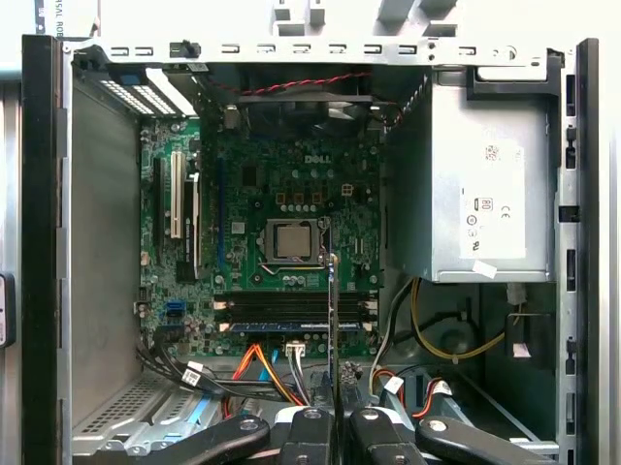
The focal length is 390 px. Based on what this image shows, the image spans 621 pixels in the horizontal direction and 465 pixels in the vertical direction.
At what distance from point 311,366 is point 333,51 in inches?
11.22

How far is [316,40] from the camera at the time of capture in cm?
23.5

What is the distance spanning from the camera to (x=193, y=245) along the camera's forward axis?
32.1 centimetres

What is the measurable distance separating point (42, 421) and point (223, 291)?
0.18 meters

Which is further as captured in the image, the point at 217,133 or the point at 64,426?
the point at 217,133

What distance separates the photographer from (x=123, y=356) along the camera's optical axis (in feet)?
1.17

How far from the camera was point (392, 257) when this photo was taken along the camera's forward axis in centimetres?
38.7

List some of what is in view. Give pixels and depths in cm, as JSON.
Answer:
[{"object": "motherboard", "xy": [291, 193], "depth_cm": 39.2}, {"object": "processor socket", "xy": [289, 240], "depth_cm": 38.8}, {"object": "white label", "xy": [488, 214], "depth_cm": 25.1}]

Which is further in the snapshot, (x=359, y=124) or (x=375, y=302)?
(x=375, y=302)

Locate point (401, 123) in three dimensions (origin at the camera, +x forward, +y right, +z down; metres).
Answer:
(0.337, 0.081, -0.101)

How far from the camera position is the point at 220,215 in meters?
0.38

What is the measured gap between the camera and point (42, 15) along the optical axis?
374 mm

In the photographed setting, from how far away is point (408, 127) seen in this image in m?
0.31

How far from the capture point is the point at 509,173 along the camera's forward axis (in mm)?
251

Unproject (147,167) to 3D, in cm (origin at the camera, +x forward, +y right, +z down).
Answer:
(39.1, -16.4, -7.2)

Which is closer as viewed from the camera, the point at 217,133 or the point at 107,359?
the point at 107,359

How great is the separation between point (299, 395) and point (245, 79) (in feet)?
0.86

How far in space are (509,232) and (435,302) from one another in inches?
6.62
